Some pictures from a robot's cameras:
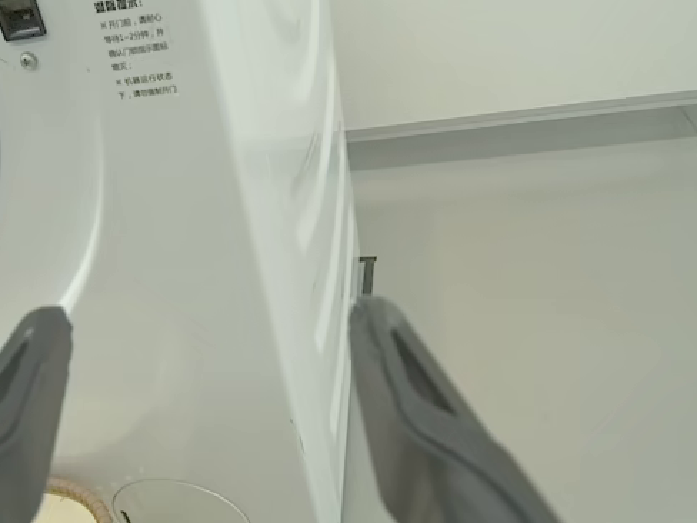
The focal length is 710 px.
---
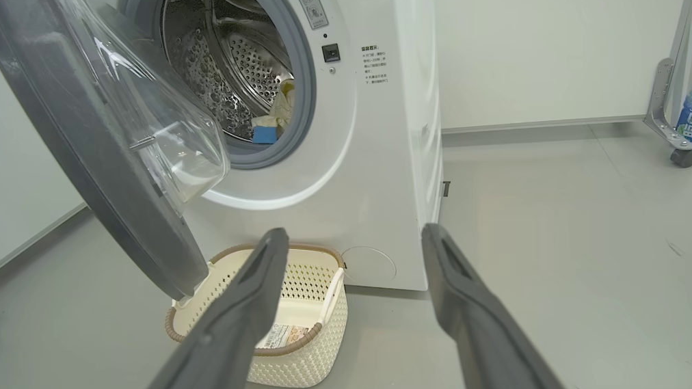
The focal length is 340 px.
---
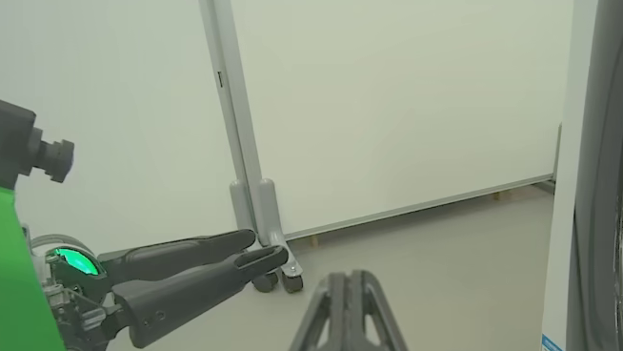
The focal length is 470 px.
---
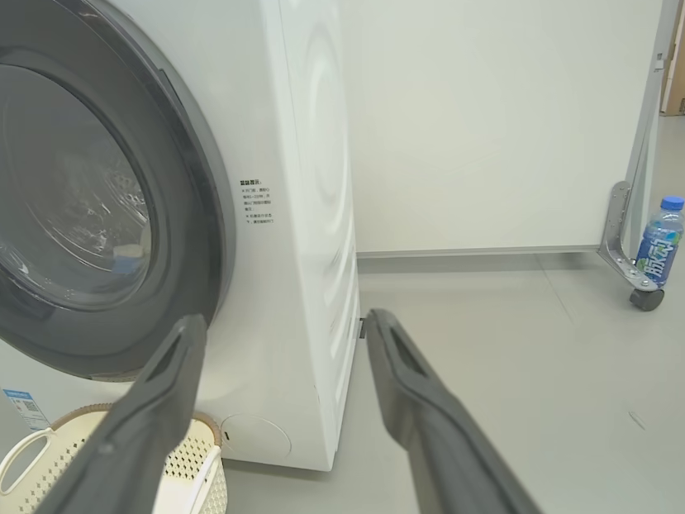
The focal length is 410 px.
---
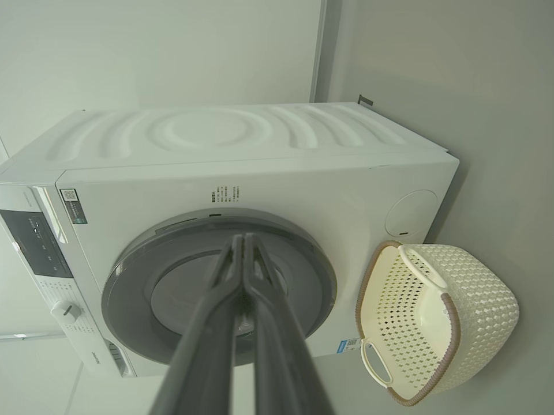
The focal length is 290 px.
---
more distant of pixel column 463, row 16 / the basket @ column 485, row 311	pixel column 463, row 16
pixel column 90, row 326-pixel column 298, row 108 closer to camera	pixel column 90, row 326
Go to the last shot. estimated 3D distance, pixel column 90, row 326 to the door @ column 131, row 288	16.2 centimeters
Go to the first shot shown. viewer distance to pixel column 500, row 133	109.9 centimeters
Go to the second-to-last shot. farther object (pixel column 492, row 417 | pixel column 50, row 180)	pixel column 492, row 417
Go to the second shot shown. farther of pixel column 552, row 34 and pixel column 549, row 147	pixel column 549, row 147
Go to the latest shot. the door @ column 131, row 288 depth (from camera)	48.3 centimeters
